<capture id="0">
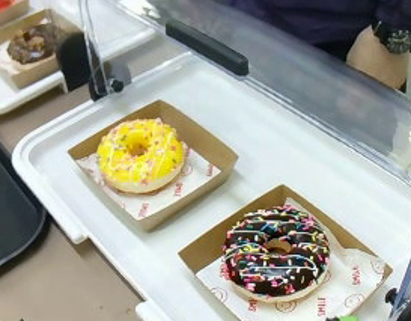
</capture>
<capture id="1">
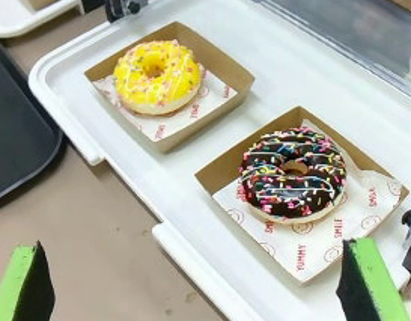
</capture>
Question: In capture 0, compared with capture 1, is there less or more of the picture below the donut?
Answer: less

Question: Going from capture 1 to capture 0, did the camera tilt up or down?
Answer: up

